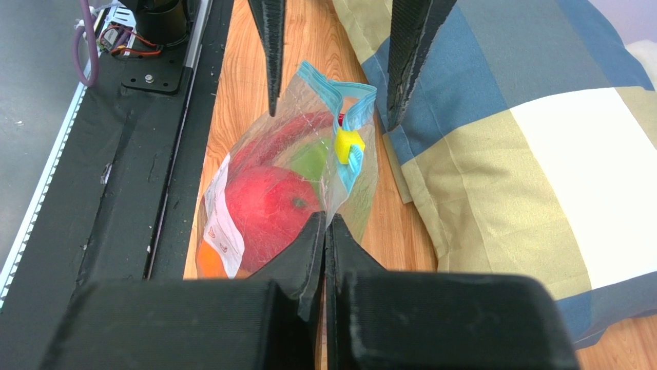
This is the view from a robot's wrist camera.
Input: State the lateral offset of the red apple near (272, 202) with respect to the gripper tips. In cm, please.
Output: left by 3.0 cm
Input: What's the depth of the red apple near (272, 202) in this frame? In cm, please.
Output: 19.4 cm
